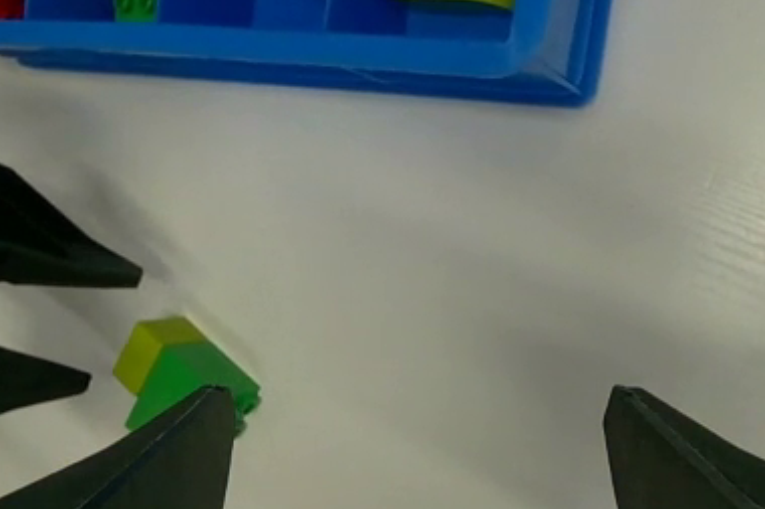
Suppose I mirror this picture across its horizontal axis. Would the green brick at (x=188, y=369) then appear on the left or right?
left

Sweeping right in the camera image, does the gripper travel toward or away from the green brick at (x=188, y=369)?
away from

